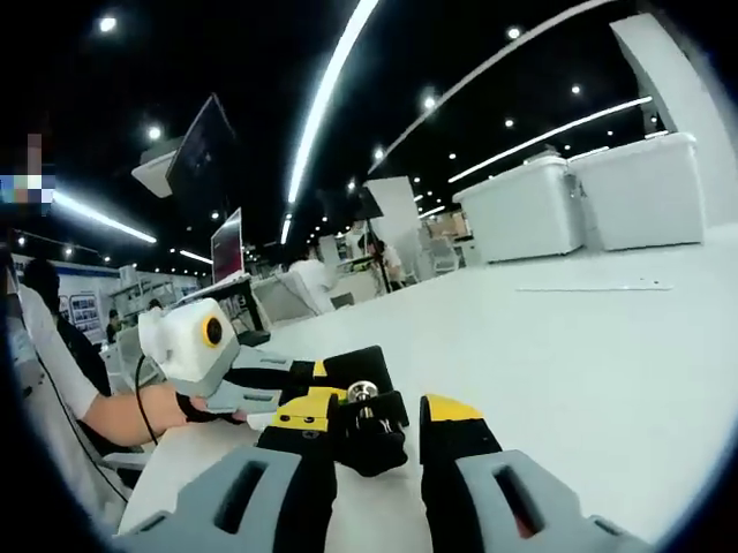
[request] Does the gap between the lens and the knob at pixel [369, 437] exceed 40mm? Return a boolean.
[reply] true
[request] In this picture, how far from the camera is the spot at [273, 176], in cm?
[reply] 359.8cm
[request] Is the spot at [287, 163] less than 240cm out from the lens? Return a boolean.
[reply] false
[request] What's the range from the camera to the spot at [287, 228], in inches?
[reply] 199.0in
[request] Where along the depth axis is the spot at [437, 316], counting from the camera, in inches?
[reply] 16.2in
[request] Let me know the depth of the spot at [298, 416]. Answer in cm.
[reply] 7.6cm
